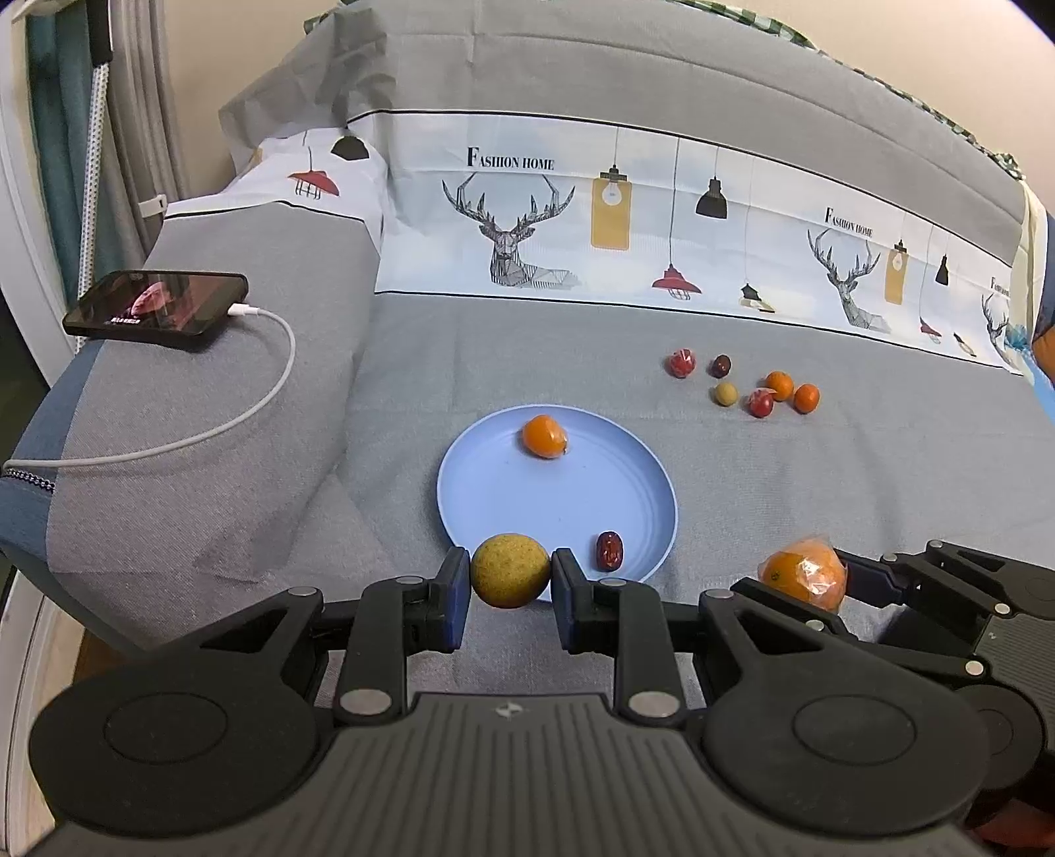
Prompt: If a photographer sorted just the speckled yellow fruit located at (x=511, y=566) and the phone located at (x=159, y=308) into near and far layers, would the speckled yellow fruit located at (x=511, y=566) go in the foreground or the background?
Response: the foreground

Prompt: The phone should sit in the middle of the final image. Trimming is not allowed, only adding canvas: which side, right or left?
Response: left

Prompt: Assuming grippers parked at each side edge of the image and the closer one picks things up, will the right gripper pick up the phone?
Response: no

Prompt: If pixel size alone were used to judge real size, would that method underestimate or overestimate the phone relative to the speckled yellow fruit located at (x=511, y=566)?
Response: underestimate

